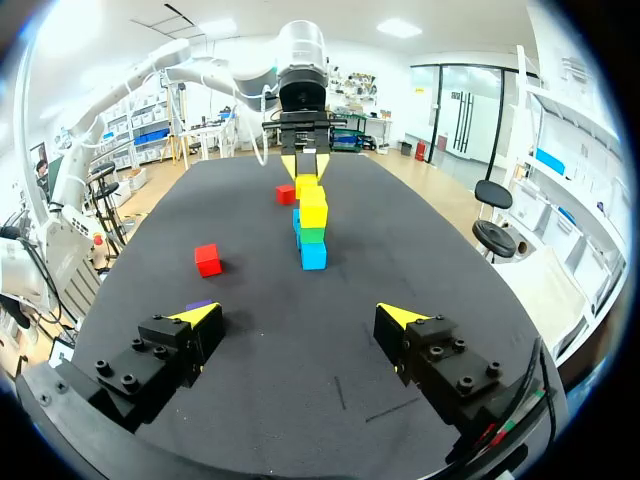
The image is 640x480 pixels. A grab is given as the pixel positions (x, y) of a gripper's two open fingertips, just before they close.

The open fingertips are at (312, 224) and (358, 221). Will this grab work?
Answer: No

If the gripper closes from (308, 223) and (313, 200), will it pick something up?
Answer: No

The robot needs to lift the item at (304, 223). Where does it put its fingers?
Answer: [[291, 213], [330, 210]]

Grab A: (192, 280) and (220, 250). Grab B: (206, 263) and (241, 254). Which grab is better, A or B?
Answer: A

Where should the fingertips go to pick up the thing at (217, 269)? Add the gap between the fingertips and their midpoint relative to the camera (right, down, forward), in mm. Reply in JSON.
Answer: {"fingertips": [[192, 269], [228, 261]], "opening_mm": 53, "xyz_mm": [-132, 45, 267]}

